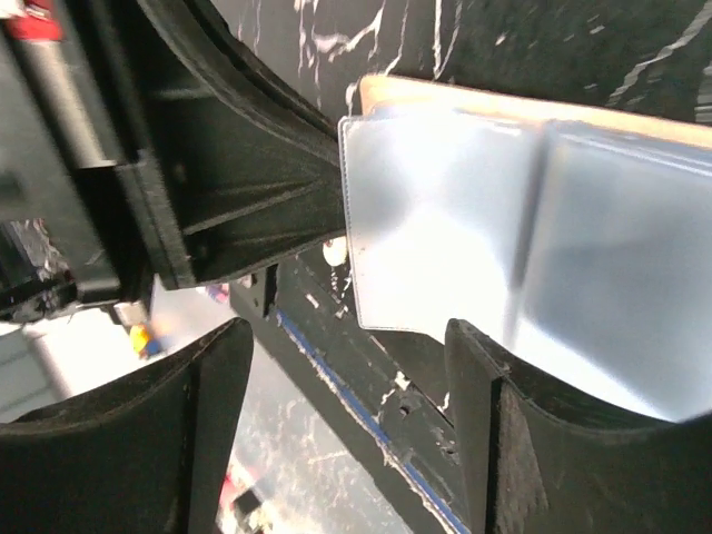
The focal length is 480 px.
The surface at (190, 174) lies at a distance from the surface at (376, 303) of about 8.4 cm.
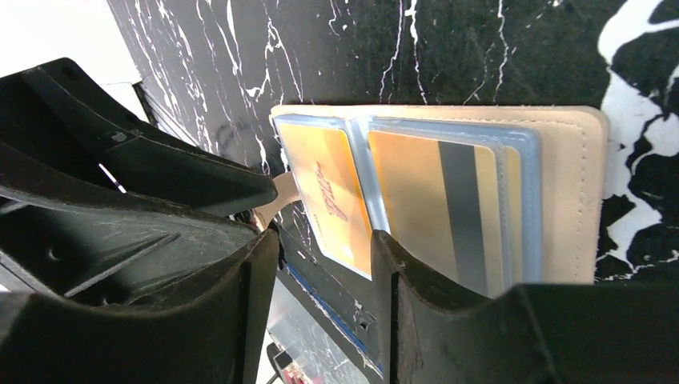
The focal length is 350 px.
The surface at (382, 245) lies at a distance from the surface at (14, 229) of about 13.3 cm.
